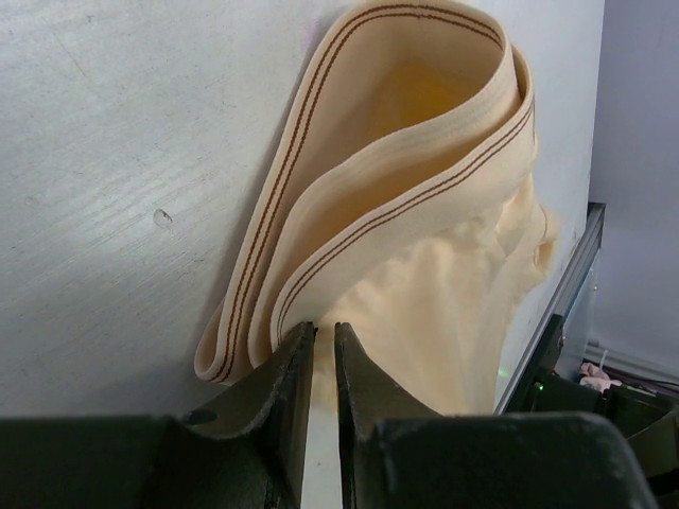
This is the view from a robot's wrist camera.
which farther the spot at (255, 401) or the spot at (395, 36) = spot at (395, 36)
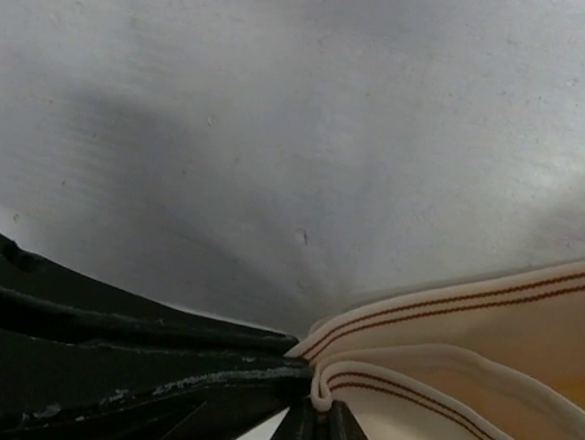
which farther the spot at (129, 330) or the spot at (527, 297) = spot at (527, 297)
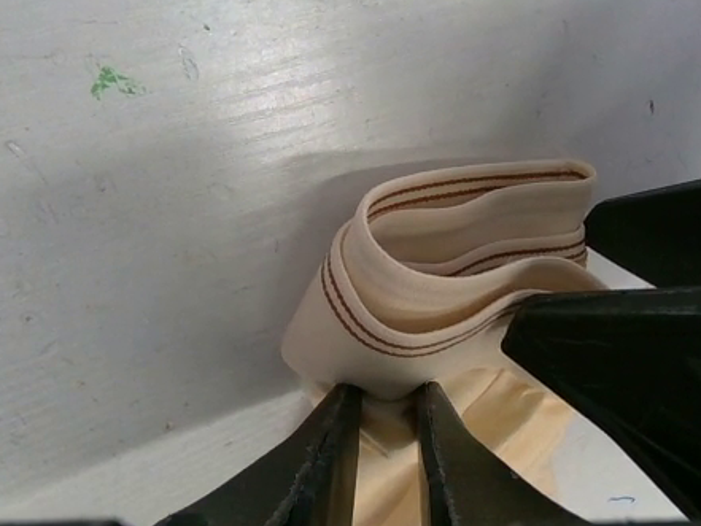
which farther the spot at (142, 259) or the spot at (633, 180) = spot at (633, 180)
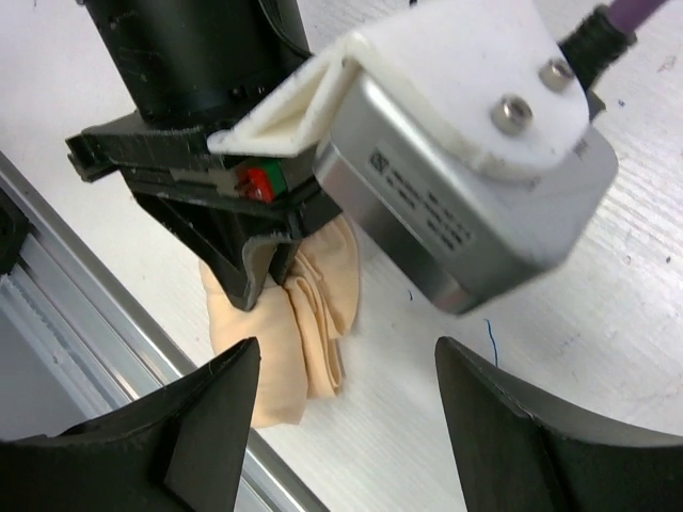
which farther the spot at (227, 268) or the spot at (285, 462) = spot at (285, 462)
